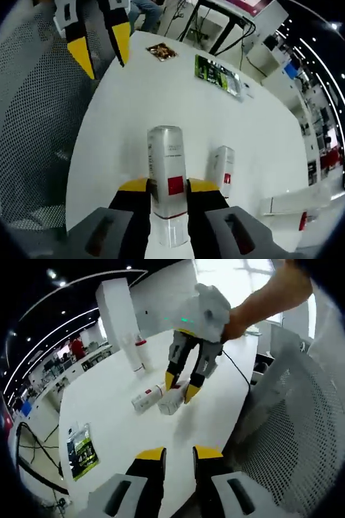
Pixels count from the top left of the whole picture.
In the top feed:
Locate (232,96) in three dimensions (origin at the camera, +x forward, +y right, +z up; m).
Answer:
(0.294, 0.157, 0.084)

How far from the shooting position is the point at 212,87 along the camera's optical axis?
27.4cm

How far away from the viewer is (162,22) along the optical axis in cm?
117.6

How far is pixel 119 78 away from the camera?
0.198 m

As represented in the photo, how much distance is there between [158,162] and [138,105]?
117mm

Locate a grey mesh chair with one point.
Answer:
(30, 103)

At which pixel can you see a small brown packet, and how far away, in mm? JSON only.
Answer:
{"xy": [161, 51], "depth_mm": 266}

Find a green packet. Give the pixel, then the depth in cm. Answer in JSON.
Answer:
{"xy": [218, 73], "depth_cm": 30.9}

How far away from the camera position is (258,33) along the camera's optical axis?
86.45 inches

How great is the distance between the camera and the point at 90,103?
0.164 meters

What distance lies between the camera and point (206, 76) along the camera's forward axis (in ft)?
0.923

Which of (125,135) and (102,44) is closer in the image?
(125,135)

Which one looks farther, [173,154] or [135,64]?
[135,64]

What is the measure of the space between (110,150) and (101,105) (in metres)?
0.073

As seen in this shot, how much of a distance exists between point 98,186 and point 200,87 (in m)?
0.260

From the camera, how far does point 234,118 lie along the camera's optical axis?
26.3 cm

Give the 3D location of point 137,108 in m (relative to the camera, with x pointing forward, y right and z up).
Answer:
(0.189, -0.055, 0.033)

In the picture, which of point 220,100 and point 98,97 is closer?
point 98,97

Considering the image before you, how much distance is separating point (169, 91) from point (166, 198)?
180 millimetres

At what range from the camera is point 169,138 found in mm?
111
